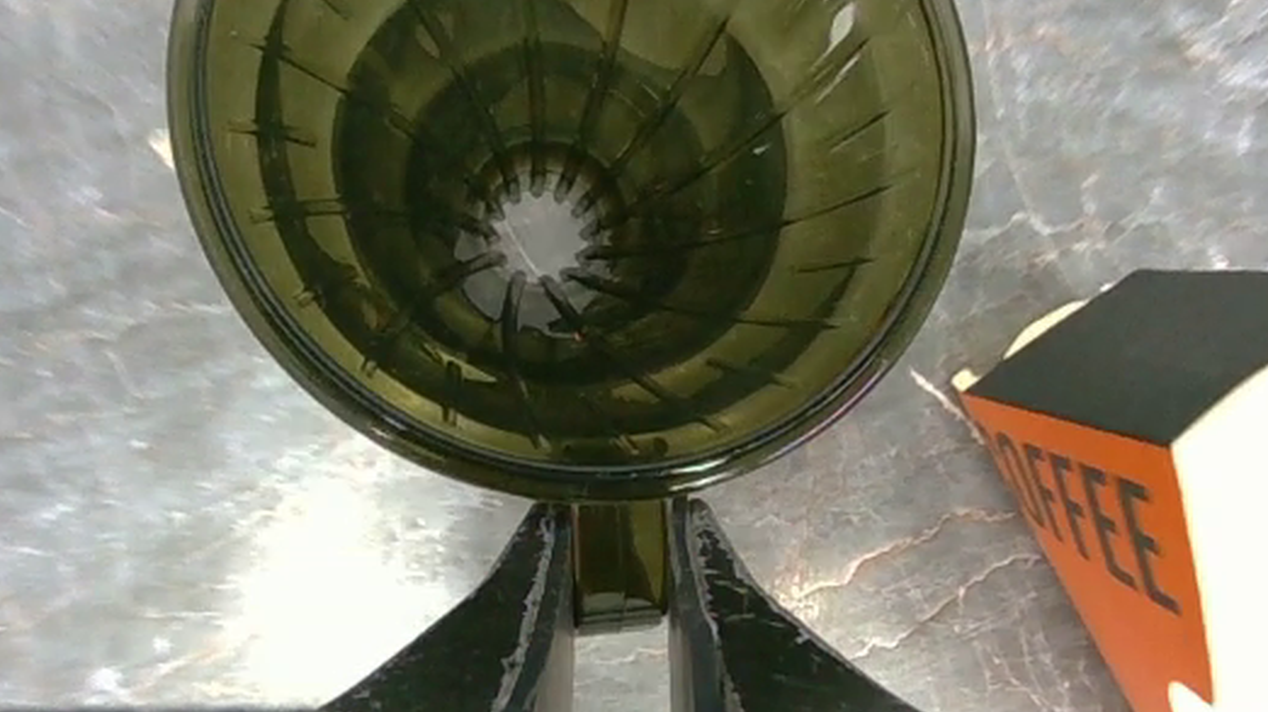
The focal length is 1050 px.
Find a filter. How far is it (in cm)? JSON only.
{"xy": [572, 130], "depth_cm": 21.4}
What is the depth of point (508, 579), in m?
0.110
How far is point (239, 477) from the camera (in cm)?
25.8
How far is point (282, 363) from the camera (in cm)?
12.7
